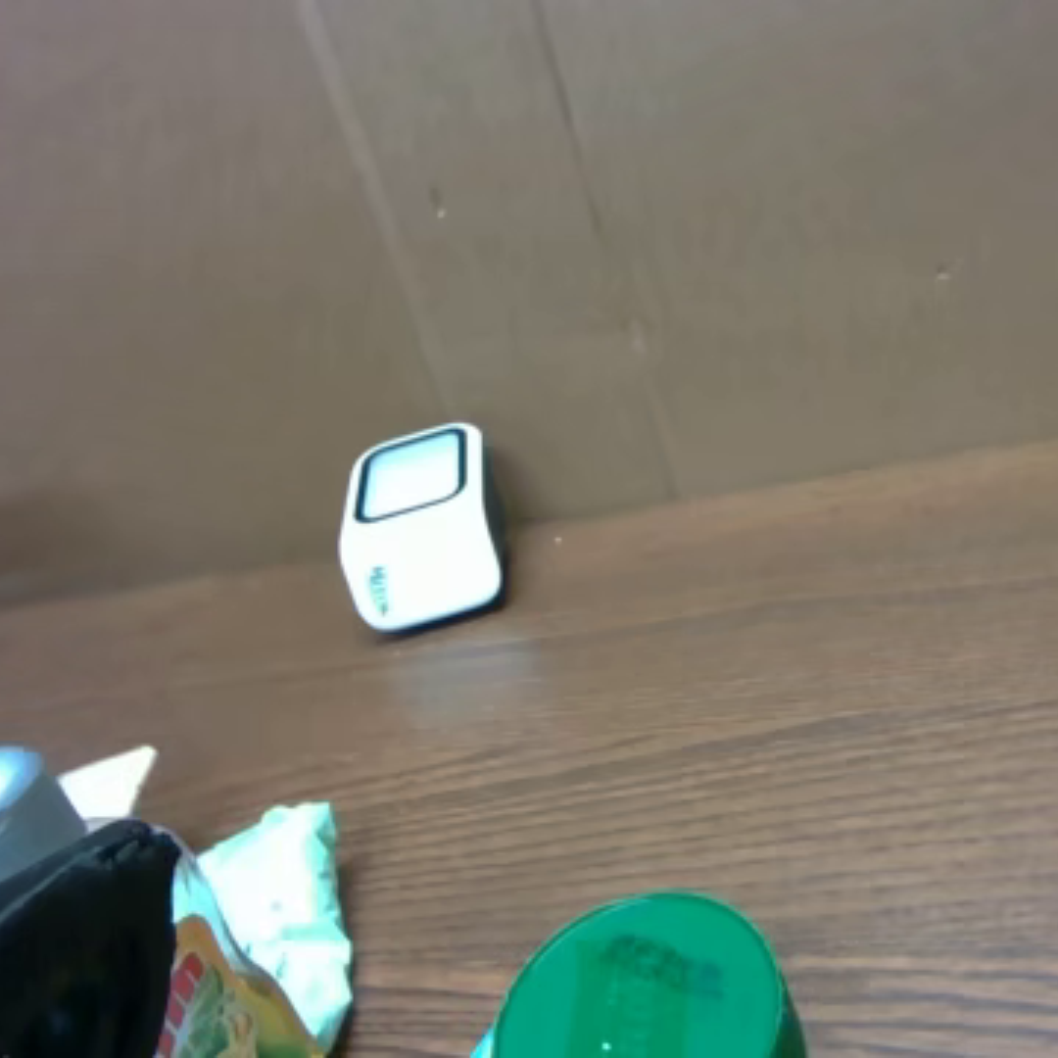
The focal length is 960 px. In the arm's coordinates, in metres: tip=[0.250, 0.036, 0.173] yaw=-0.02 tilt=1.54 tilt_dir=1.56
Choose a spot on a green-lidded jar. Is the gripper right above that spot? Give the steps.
Green-lidded jar: at (653, 983)
Where the gripper would land: below the image
Offset right in the image ≈ -0.032 m
Offset up in the image ≈ 0.074 m
Image right, in the arm's axes = (cos(yaw), sin(yaw)) = (cos(-0.02), sin(-0.02)) = (1.000, -0.020)
Image up, in the arm's axes = (-sin(yaw), cos(yaw)) = (0.020, 1.000)
Move = offset right × image right + offset up × image up = -0.032 × (1.000, -0.020) + 0.074 × (0.020, 1.000) = (-0.031, 0.075) m
Target = tip + move = (0.250, 0.036) + (-0.031, 0.075) = (0.219, 0.111) m
Length of the move = √((-0.031)² + 0.075²) = 0.081 m
Lined up (within 0.02 m)? 0.081 ≥ 0.02, so no
